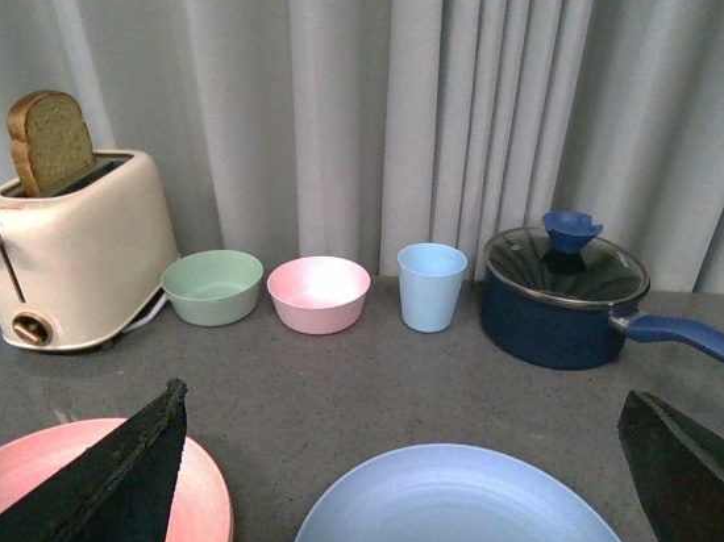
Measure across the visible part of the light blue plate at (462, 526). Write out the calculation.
True size ~ 20.6 cm
Edges: (304, 520), (603, 520)
Size in the image = 603 - 304 = 299 px
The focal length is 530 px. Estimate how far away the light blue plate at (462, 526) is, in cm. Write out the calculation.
Depth = focal length * true size / size in the image = 530 * 20.6 / 299 = 36.5 cm
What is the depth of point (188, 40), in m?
0.57
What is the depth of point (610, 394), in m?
0.51
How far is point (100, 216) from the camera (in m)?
0.52
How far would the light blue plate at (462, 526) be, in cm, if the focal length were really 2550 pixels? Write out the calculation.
Depth = focal length * true size / size in the image = 2550 * 20.6 / 299 = 175.7 cm
